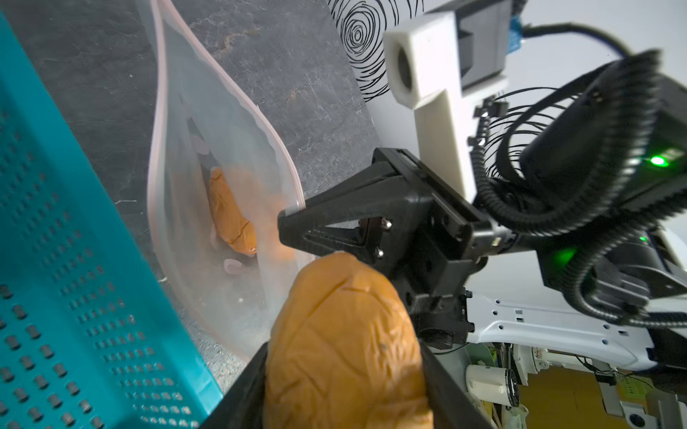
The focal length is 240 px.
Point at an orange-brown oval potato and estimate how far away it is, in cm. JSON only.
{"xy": [344, 361], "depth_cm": 6.9}
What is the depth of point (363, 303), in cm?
7.6
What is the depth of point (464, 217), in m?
0.131
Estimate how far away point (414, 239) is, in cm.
15.2
